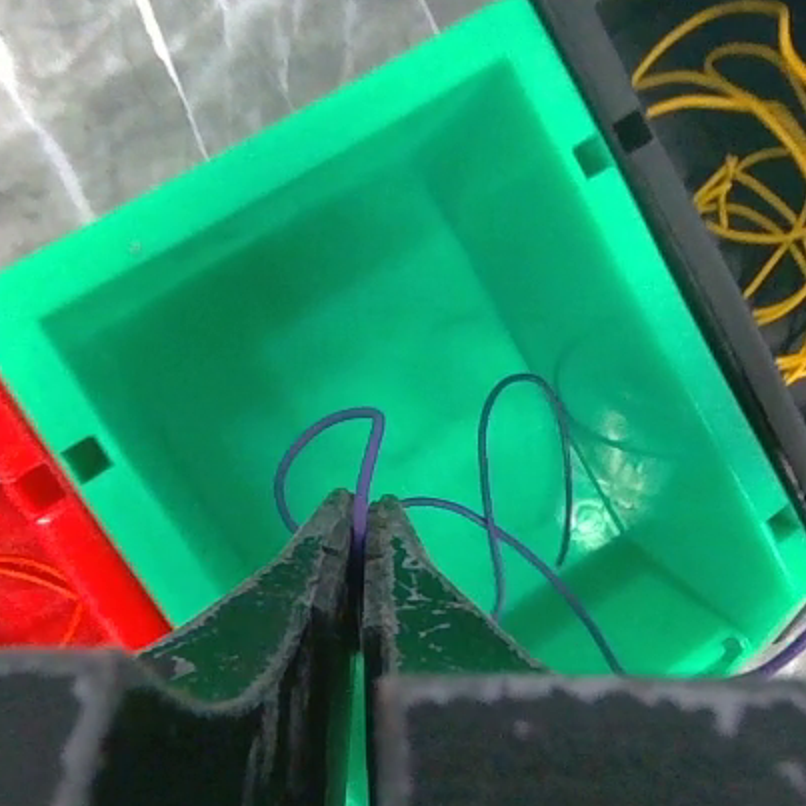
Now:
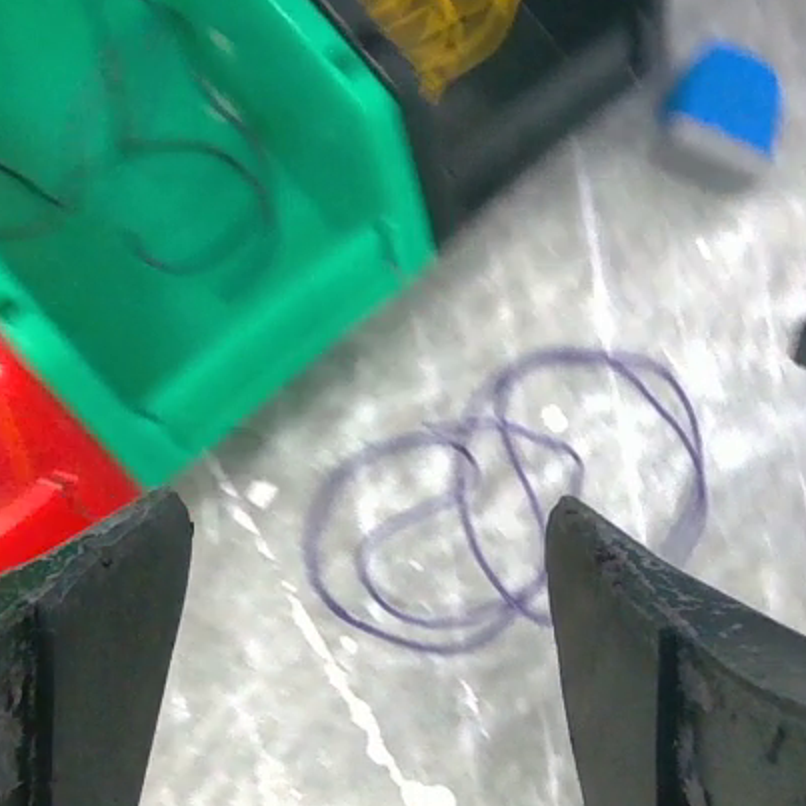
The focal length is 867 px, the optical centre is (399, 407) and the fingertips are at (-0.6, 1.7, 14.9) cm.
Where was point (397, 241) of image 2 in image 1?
[740, 655]
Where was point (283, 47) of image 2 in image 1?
[718, 495]
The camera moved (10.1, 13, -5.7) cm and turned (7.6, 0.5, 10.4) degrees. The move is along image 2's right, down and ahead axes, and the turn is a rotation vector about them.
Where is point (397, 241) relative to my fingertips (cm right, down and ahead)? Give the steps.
In image 1: (740, 655)
Lens distortion: small
With the camera's turn undone = (740, 655) rotated by (-7.6, -0.5, -10.4) degrees = (797, 714)
Disparity in y = 714 - 241 = 473 px
Pixels from centre = 714 - 407 = 307 px
Depth = (focal length * move down - pixels from centre * move ahead) / disparity = (867 * 13 - 307 * (-5.7)) / 473 = (11271 - (-1749.9)) / 473 = 13020.9 / 473 = 27.5 cm
Right of the camera = (x - centre x) * depth / focal length = (397 - 399) * 27.5 / 867 = -0.1 cm
Down from the camera = (y - centre y) * depth / focal length = (241 - 407) * 27.5 / 867 = -5.3 cm
Offset = (right, down, depth) - fingertips = (-0.1, -5.3, 27.5) - (-0.6, 1.7, 14.9) = (0.5, -7.0, 12.6) cm
Between the fingers? no
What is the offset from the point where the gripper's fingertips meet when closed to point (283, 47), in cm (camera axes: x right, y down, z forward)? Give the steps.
In image 1: (718, 495)
Lens distortion: small
With the camera's turn undone = (718, 495) rotated by (-7.6, -0.5, -10.4) degrees = (736, 552)
Disparity in y = 552 - 47 = 505 px
Pixels from centre = 552 - 407 = 145 px
Depth = (focal length * move down - pixels from centre * move ahead) / disparity = (867 * 13 - 145 * (-5.7)) / 505 = (11271 - (-826.5)) / 505 = 12097.5 / 505 = 24.0 cm
Right of the camera ~ -3.3 cm
Down from the camera ~ -10.1 cm
Offset = (right, down, depth) - fingertips = (-3.3, -10.1, 24.0) - (-0.6, 1.7, 14.9) = (-2.7, -11.8, 9.1) cm
Between the fingers? no
